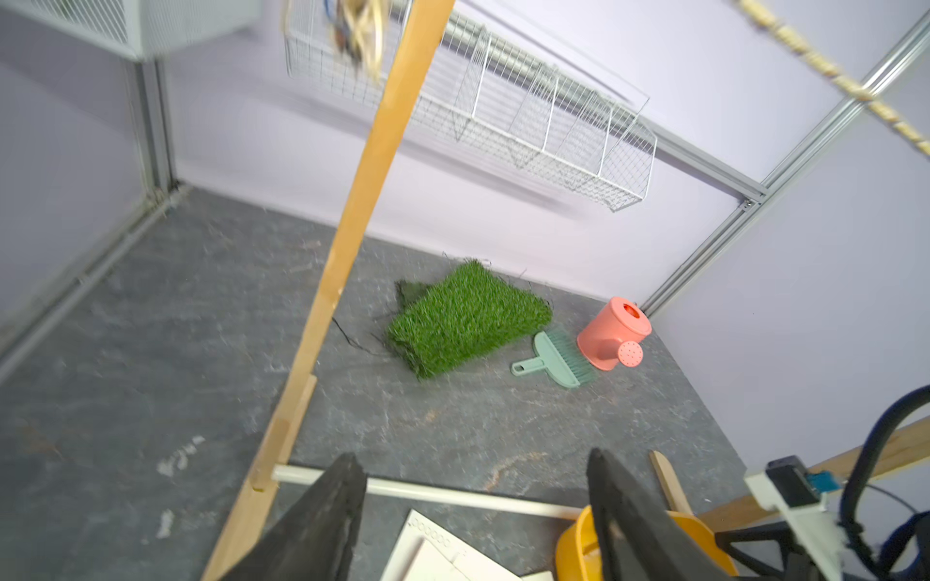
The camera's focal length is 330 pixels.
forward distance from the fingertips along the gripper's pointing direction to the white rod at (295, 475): 15.0 centimeters.
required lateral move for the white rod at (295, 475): Left.
